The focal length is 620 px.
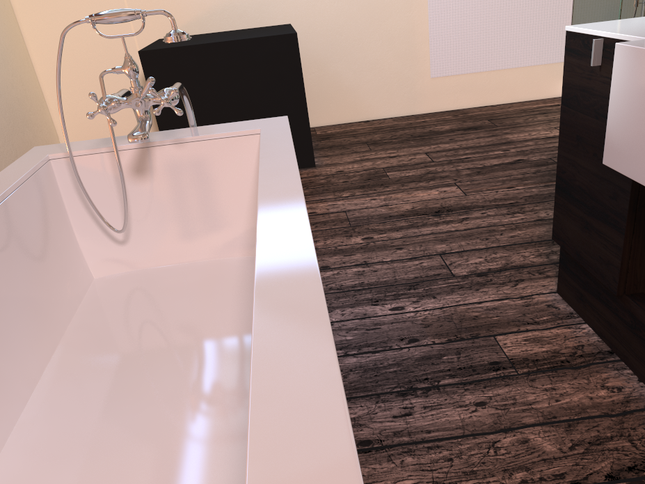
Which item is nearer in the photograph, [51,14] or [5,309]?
[5,309]

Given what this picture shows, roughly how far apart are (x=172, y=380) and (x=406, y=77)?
3843 millimetres

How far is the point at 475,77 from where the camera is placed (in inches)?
188

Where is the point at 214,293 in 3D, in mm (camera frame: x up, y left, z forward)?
(-142, 297, 1699)

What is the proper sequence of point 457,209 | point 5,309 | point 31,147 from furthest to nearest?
point 31,147 → point 457,209 → point 5,309

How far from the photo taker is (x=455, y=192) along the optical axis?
3.11 meters

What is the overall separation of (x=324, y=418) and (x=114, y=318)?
1163mm

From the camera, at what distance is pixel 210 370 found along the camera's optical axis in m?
1.36

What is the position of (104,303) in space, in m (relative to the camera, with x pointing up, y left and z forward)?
(-0.17, 0.61, 1.72)

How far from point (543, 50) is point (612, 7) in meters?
0.69

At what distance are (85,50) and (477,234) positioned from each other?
325cm

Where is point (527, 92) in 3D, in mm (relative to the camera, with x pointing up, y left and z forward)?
(1167, -1604, 4848)

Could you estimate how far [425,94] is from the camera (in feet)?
15.7

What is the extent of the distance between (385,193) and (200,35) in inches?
70.8

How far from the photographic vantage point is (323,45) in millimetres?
4577

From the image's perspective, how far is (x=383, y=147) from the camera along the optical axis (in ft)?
13.2

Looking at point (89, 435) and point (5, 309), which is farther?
point (5, 309)

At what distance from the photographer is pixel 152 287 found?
5.83 ft

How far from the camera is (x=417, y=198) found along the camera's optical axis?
3.08m

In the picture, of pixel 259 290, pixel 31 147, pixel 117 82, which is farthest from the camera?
pixel 117 82

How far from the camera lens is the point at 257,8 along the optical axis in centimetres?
444

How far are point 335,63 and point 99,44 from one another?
168cm

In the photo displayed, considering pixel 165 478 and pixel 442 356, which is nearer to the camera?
pixel 165 478
